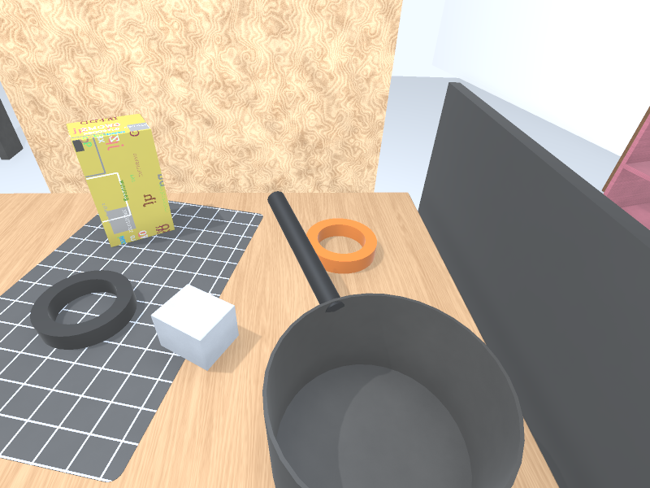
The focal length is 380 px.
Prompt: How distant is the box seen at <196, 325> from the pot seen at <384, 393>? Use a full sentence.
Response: The box seen at <196, 325> lies at a distance from the pot seen at <384, 393> of about 21.8 centimetres.

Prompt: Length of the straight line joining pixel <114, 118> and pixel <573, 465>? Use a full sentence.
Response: In the real scene, pixel <114, 118> and pixel <573, 465> are separated by 70.5 centimetres, point to point.

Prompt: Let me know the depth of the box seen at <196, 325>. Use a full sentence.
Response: Relative to the camera, the box seen at <196, 325> sits at a depth of 41.0 centimetres.

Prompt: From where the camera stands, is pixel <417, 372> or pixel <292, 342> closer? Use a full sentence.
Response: Looking at pixel <417, 372> and pixel <292, 342>, the camera sits closer to pixel <292, 342>.

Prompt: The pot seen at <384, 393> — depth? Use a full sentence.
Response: The camera is separated from the pot seen at <384, 393> by 41.6 centimetres.

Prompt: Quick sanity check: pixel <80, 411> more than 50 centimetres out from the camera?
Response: no

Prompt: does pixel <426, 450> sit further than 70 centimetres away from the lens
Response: no

